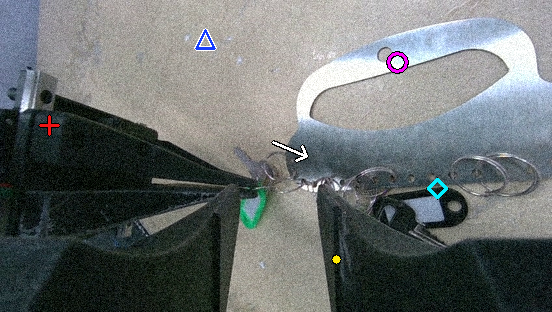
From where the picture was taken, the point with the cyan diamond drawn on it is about 14.8 cm away.
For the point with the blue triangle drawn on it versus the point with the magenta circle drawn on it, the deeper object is the point with the blue triangle drawn on it.
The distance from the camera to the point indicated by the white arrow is 19.4 cm.
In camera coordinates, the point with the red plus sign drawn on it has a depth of 11.0 cm.
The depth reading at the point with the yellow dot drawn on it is 10.0 cm.
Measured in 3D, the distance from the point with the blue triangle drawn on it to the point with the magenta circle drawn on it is 16.3 cm.
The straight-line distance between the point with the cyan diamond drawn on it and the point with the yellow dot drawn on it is 8.2 cm.
